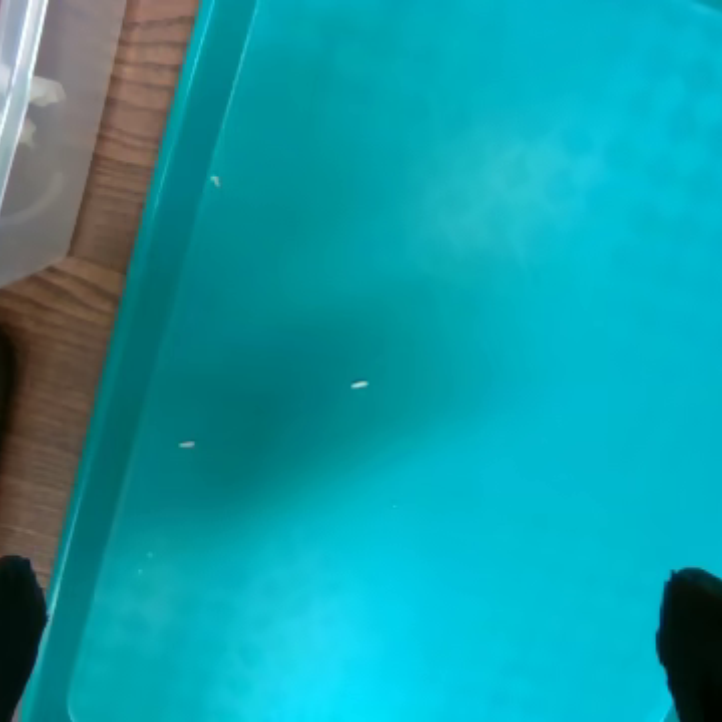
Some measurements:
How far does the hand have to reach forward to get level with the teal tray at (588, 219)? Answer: 18.1 centimeters
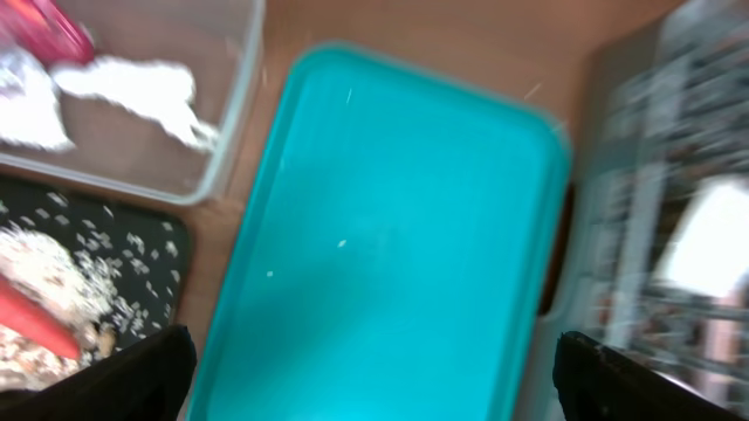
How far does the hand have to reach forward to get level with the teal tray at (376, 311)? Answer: 22.7 centimeters
